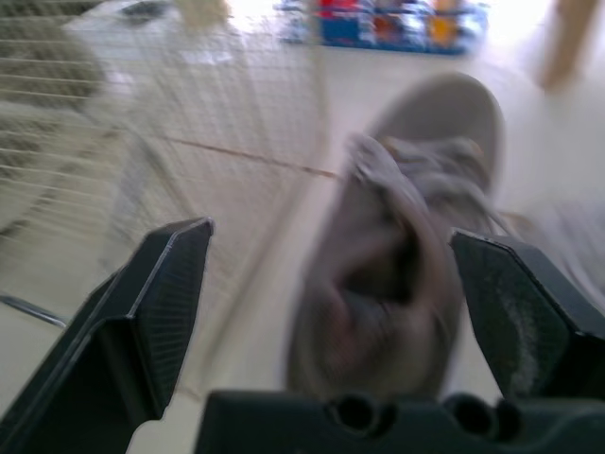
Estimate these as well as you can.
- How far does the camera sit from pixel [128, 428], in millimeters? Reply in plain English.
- The depth of pixel [128, 428] is 64 millimeters.
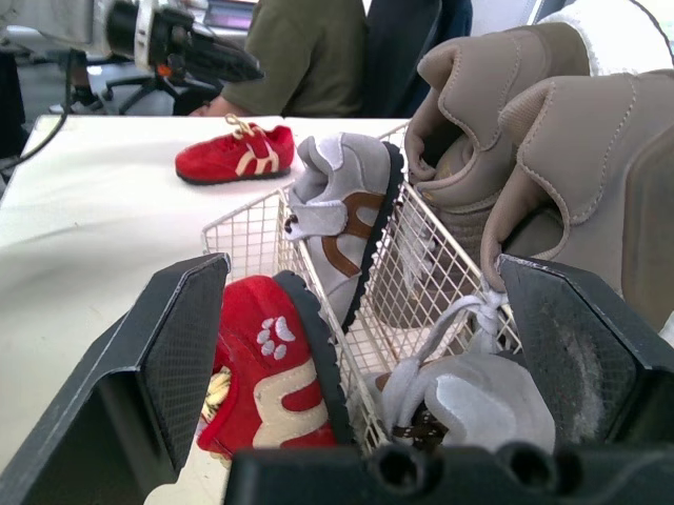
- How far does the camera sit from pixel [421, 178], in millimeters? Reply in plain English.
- The depth of pixel [421, 178] is 269 millimeters.
